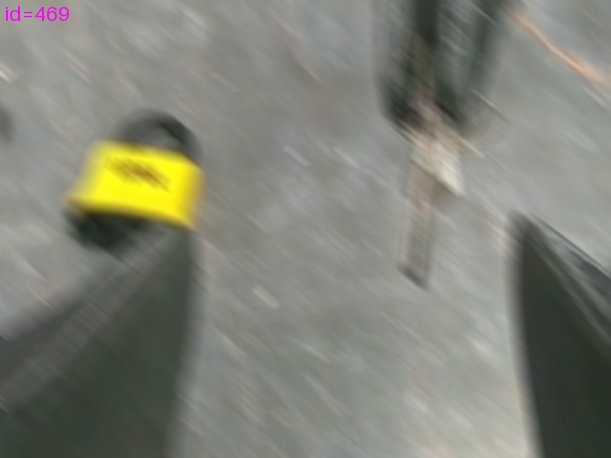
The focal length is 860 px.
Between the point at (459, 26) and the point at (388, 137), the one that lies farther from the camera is the point at (388, 137).
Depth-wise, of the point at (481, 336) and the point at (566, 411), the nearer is the point at (566, 411).
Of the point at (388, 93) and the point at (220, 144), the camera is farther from the point at (220, 144).
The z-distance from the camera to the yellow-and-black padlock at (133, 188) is 37.2 centimetres.
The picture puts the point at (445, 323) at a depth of 36.7 centimetres.
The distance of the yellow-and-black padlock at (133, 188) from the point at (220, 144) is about 5.7 centimetres.
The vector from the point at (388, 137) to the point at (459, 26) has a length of 28.2 centimetres.
